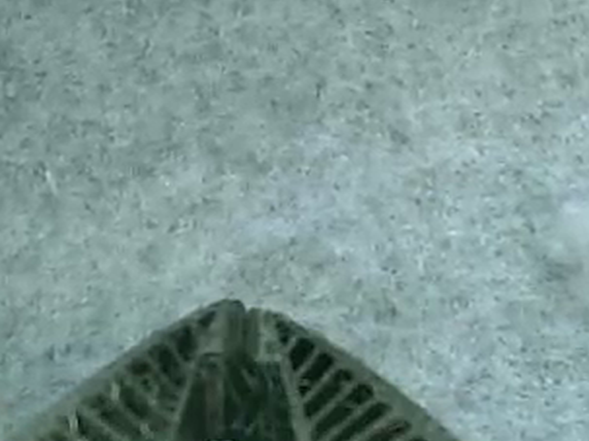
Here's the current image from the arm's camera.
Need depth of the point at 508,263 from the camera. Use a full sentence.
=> In camera coordinates, the point at 508,263 has a depth of 19.6 centimeters.
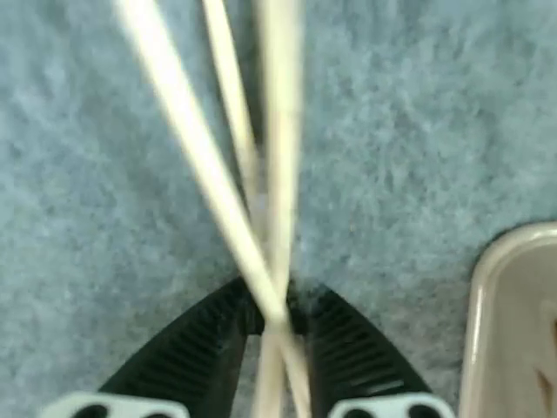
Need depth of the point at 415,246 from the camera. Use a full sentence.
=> In camera coordinates, the point at 415,246 has a depth of 12.0 centimeters.
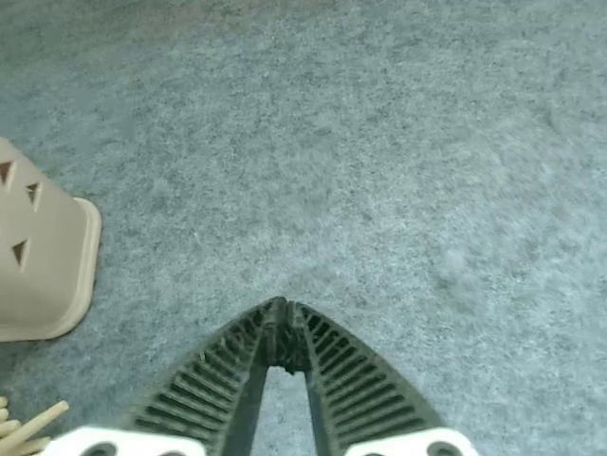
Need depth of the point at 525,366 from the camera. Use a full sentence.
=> In camera coordinates, the point at 525,366 has a depth of 17.5 centimeters.
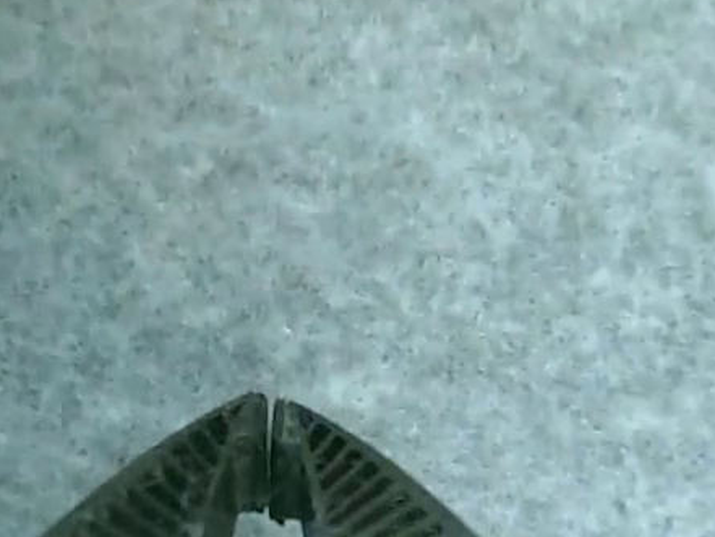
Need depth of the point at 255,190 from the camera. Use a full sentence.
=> In camera coordinates, the point at 255,190 has a depth of 14.1 centimeters.
